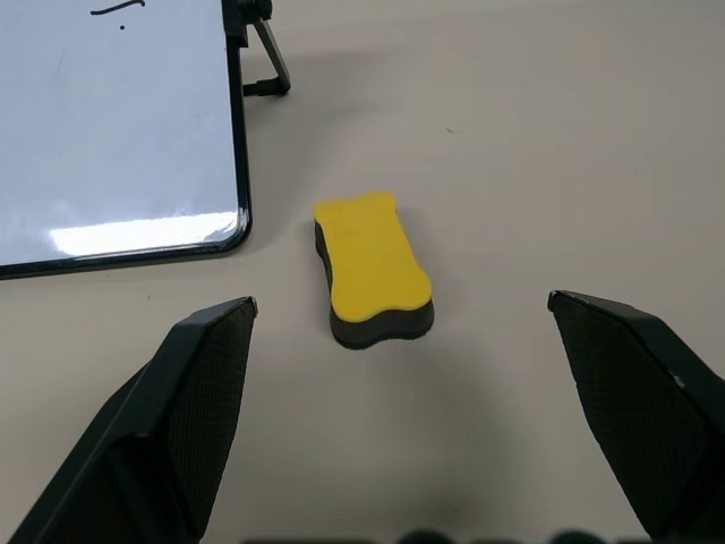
How far is the small yellow rectangular eraser near (372, 266) from where the picture was taken? [inches] Reply in plain English.
The z-distance from the camera to the small yellow rectangular eraser near (372, 266) is 6.4 inches.
Depth of point (271, 274) from the viewer? [inches] Reply in plain English.
The z-distance from the camera to point (271, 274) is 7.6 inches.
Give the depth of point (26, 141) relative to the camera. [inches] Reply in plain English.
The photo places point (26, 141) at a depth of 7.9 inches.
Compute the depth of point (18, 111) in camera coordinates. [inches] Reply in plain English.
Relative to the camera, point (18, 111) sits at a depth of 8.0 inches.
From the camera's point of view, is point (232, 377) or point (198, 121) farther away? Reply in plain English.
Of the two, point (198, 121) and point (232, 377), the farther is point (198, 121).
distance from camera to point (404, 228)? [inches] Reply in plain English.
The distance between the camera and point (404, 228) comes out to 8.1 inches.
Estimate the true distance between point (271, 274) and the small yellow rectangular eraser near (372, 266). [inches] Reply in plain English.
The small yellow rectangular eraser near (372, 266) lies at a distance from point (271, 274) of about 2.0 inches.
